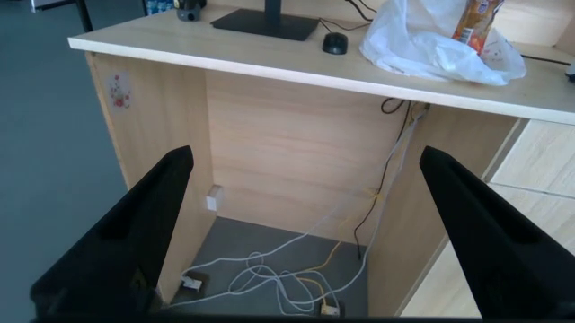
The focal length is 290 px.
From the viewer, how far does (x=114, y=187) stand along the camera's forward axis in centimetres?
162.0

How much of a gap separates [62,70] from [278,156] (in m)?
2.289

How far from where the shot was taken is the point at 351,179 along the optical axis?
1184 millimetres

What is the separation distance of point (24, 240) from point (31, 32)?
2552 mm

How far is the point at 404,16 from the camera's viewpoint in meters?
0.551

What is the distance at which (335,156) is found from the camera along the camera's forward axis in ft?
3.724

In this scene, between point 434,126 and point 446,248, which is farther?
point 434,126

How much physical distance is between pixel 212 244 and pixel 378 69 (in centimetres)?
109.1

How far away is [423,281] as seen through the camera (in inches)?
29.80

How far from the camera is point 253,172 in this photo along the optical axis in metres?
1.266

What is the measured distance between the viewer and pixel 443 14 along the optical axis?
2.133 feet

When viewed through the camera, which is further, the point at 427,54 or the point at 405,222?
the point at 405,222

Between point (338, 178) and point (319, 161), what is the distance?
11.0 centimetres

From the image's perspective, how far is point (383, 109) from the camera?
0.984 metres

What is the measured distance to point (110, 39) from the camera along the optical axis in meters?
0.544

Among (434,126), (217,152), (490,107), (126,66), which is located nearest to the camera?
(490,107)

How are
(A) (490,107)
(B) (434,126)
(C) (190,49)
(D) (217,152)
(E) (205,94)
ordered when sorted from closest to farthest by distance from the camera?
(A) (490,107) → (C) (190,49) → (B) (434,126) → (E) (205,94) → (D) (217,152)

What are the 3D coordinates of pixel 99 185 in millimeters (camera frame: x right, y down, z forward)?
(-1054, 86, 1622)

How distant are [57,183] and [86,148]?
284mm

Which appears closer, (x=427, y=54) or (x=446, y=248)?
(x=427, y=54)

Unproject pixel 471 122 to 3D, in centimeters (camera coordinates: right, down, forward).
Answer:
(38.8, -10.2, 63.4)

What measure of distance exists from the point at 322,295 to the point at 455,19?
1036 mm

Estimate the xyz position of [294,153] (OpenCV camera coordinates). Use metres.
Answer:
(0.017, -0.061, 1.166)
